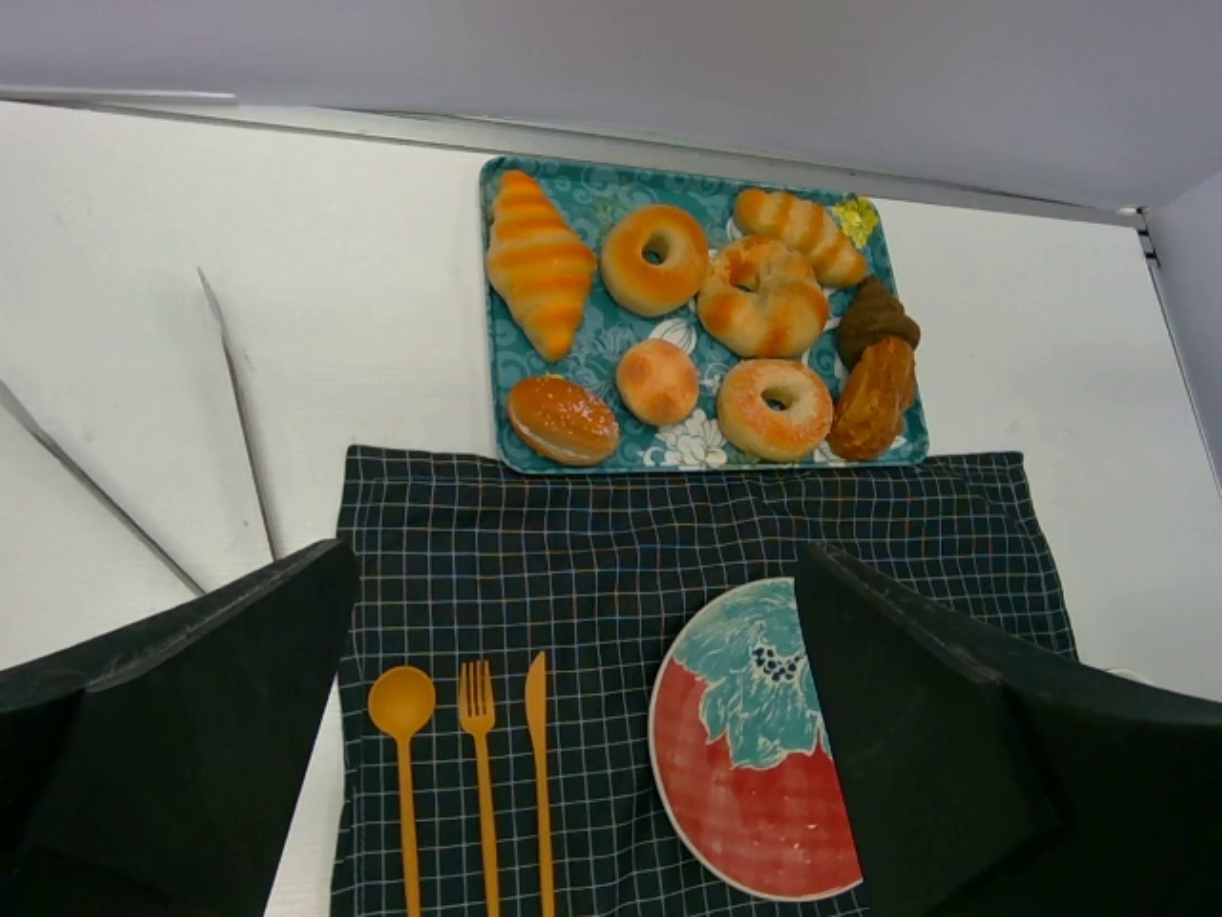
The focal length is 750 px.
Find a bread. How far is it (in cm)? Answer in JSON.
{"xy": [541, 266], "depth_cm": 54.5}
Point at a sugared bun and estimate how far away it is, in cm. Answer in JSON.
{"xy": [558, 419], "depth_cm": 51.8}
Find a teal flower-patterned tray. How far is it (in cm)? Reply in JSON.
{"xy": [596, 195], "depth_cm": 62.5}
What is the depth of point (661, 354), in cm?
56.3
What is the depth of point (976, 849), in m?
0.08
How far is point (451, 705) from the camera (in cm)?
49.0
